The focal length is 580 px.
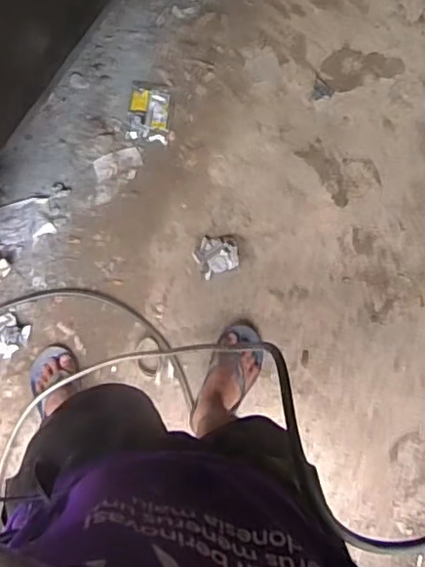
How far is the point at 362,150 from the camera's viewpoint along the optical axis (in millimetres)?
1519

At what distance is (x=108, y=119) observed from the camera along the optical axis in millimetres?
1562

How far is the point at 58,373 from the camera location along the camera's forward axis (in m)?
1.527

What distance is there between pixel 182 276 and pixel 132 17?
0.732 metres

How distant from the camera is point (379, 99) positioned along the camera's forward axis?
1517 millimetres

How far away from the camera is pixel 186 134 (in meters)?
1.533

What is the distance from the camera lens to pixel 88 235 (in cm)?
157.0

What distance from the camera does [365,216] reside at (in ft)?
4.961

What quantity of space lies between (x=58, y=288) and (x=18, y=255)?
142 mm

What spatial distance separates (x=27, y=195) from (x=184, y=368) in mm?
622

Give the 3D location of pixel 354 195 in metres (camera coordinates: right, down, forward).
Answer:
(0.369, -0.230, 1.508)

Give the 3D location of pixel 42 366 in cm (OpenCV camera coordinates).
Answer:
(-43.9, 20.9, 154.1)

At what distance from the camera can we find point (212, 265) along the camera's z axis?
1497 mm

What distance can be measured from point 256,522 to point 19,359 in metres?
1.246

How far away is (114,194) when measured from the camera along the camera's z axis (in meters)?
1.561

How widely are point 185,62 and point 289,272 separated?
0.633m

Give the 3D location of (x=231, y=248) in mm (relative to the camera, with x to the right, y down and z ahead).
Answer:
(48, -92, 1485)

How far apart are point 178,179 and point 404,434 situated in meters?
0.865
